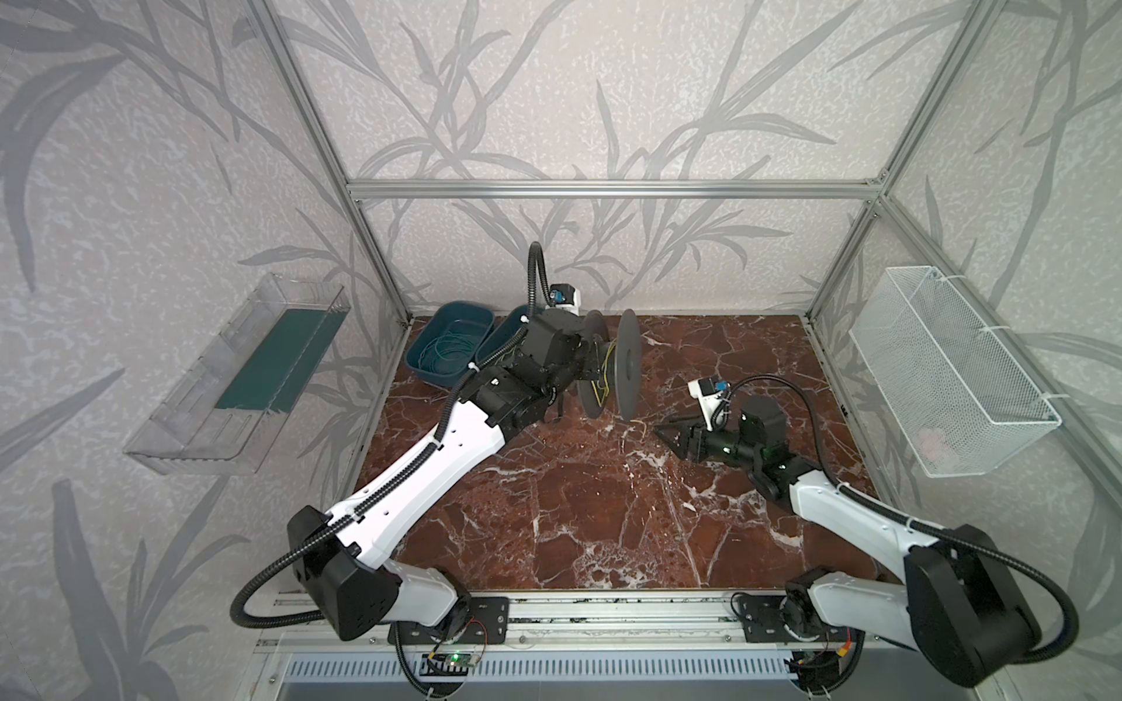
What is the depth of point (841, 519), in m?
0.544
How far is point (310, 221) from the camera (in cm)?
87.8
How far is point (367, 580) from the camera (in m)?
0.403
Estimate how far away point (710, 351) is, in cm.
115.1
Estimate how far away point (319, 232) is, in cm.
90.5
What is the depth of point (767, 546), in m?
0.839
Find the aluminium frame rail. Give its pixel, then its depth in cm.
(879, 191), 96.2 cm
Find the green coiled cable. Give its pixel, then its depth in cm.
(447, 352), 114.7 cm
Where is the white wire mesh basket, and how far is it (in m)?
(962, 399), 0.640 m
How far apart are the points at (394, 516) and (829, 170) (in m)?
1.068
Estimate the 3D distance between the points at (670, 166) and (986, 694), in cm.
109.5
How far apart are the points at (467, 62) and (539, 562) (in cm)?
94.7
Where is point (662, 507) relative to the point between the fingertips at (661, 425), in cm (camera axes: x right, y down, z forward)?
1.2, 17.9, 5.6
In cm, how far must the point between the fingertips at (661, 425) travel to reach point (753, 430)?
19.7
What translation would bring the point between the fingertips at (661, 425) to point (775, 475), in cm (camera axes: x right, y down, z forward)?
13.5, 4.0, -19.5
